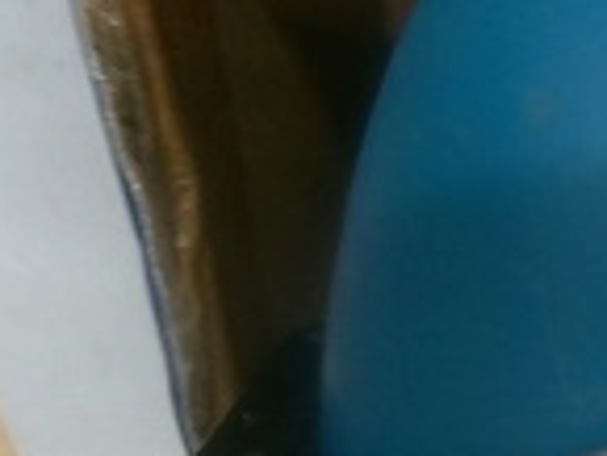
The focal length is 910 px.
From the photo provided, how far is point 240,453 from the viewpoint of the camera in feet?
0.249

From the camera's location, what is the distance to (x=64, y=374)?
318 mm

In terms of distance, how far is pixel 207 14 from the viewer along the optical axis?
0.387ft

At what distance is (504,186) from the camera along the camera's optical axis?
0.066 meters

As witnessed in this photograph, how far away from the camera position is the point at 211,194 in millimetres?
112

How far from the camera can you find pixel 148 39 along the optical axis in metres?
0.101

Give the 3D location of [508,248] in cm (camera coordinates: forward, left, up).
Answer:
(6.5, -1.5, -0.1)

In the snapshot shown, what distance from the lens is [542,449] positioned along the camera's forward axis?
6.3cm

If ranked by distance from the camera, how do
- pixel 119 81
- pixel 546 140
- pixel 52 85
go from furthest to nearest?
pixel 52 85, pixel 119 81, pixel 546 140

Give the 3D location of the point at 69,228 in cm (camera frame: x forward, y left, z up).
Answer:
(30.0, 6.8, -0.1)

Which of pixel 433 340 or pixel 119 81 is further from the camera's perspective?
pixel 119 81

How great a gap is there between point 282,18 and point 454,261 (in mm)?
89

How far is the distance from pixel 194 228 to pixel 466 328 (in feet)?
0.159

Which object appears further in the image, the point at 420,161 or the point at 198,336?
the point at 198,336

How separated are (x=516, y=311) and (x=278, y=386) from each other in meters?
0.037

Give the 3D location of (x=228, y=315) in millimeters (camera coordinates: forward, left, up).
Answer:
(109, 8, -10)

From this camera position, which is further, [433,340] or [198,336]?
[198,336]

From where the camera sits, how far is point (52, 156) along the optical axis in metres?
0.294

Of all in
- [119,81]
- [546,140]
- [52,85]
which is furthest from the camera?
[52,85]

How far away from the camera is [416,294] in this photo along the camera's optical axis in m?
0.069

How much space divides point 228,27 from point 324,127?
0.153 ft

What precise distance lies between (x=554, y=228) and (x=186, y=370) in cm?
5.7

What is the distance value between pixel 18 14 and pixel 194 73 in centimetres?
18.5
